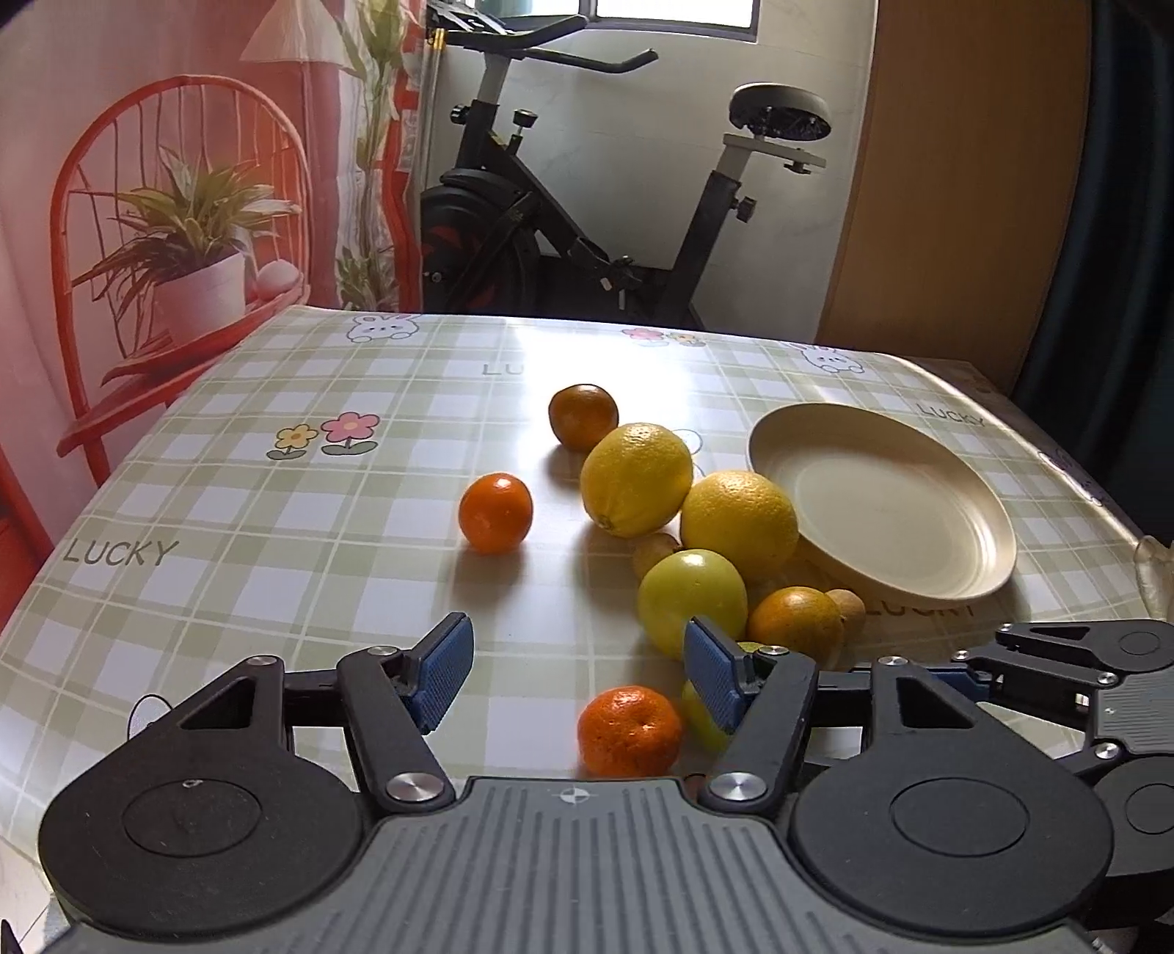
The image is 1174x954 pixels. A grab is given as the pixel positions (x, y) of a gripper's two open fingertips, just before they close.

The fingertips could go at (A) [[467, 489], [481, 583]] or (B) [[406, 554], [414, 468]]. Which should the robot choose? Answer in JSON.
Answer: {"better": "A", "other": "misses"}

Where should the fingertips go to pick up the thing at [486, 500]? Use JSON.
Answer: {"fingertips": [[421, 518], [577, 541]]}

